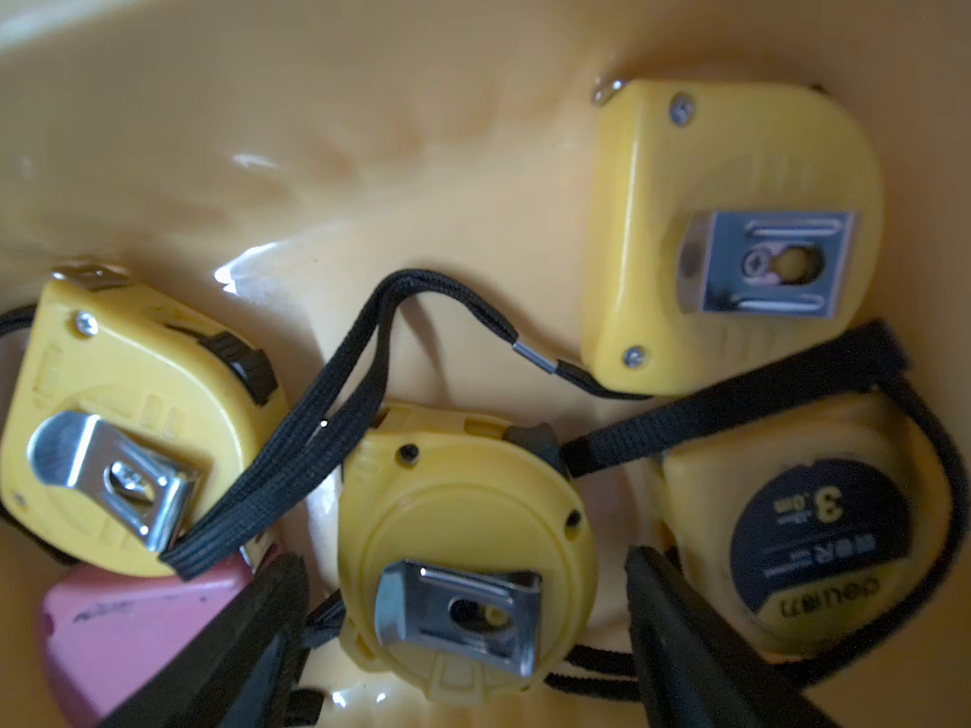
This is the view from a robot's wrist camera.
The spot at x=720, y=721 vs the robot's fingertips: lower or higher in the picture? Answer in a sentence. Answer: The spot at x=720, y=721 is lower in the picture.
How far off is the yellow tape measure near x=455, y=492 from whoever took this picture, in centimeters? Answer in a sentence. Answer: Looking through the camera, the yellow tape measure near x=455, y=492 is about 8.4 centimeters away.
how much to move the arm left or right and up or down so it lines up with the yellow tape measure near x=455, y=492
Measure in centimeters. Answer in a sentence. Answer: To center the yellow tape measure near x=455, y=492 on the tool axis, the gripper moves 0.2 centimeters left and 2.7 centimeters up.
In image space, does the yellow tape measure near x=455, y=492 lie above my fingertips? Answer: Yes.
